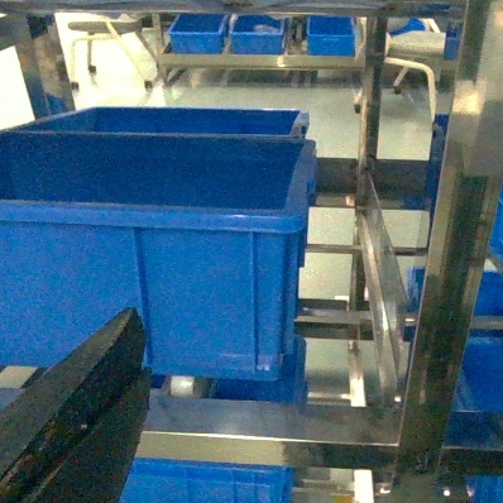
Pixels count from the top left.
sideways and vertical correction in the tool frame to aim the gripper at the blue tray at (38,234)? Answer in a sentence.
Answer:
Go 244 mm to the left and 172 mm down.
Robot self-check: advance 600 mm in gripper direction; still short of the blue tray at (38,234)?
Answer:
no
